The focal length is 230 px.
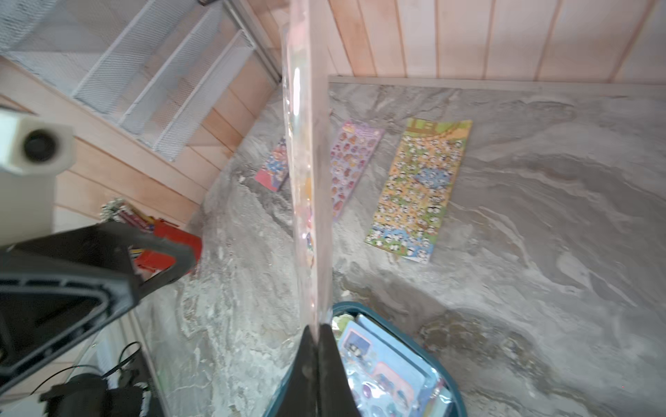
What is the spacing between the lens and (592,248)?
0.241 m

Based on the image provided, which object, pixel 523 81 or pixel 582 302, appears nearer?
pixel 582 302

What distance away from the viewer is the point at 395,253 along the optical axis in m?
0.339

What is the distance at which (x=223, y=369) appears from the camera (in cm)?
39.9

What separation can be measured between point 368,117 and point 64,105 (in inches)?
23.07

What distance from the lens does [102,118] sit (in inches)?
18.60

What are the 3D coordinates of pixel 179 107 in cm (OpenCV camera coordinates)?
(-32.3, -21.2, 53.8)

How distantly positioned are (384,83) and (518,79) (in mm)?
227

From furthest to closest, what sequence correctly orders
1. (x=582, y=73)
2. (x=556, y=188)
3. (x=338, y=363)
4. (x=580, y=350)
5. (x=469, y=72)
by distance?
(x=469, y=72), (x=582, y=73), (x=556, y=188), (x=580, y=350), (x=338, y=363)

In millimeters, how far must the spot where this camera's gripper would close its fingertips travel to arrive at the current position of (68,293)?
129

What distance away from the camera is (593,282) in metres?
0.232

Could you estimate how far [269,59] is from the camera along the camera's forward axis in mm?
667

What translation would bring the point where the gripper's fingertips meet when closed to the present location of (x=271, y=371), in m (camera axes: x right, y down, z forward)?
(-0.074, 0.187, 0.262)

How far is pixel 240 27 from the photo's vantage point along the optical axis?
1.890 ft

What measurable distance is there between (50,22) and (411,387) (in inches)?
28.59

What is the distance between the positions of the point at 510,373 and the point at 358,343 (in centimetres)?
15.2

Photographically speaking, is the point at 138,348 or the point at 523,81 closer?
the point at 523,81

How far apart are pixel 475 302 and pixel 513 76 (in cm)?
35.2

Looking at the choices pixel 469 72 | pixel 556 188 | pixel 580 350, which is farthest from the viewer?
pixel 469 72

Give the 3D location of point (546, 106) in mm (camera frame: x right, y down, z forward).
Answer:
(311, -126, 318)

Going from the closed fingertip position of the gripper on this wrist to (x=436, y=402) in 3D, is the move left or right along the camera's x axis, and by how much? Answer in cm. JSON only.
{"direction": "right", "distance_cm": 11.1}

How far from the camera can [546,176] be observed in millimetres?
286

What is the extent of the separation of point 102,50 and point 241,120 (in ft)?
0.996

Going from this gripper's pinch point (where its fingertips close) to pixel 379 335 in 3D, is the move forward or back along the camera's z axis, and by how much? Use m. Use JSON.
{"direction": "forward", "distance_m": 0.171}

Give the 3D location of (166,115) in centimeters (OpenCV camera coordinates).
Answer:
(-34.6, -19.0, 52.7)

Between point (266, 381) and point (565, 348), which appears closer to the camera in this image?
point (565, 348)

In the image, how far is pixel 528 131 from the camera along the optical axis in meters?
0.316
